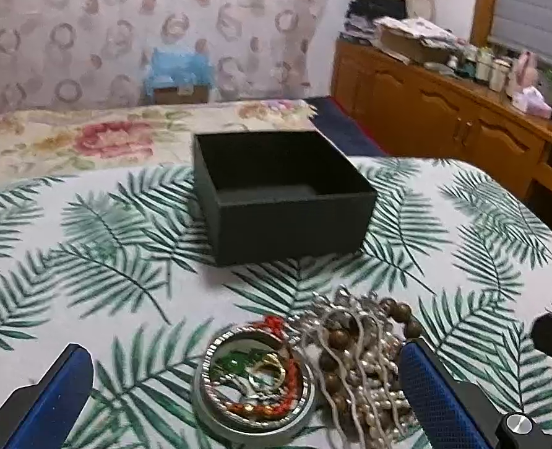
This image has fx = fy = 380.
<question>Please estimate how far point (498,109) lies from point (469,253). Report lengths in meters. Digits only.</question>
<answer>1.24</answer>
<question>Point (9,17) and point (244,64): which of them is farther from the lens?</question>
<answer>point (244,64)</answer>
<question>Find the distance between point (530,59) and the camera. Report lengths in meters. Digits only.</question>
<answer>1.27</answer>
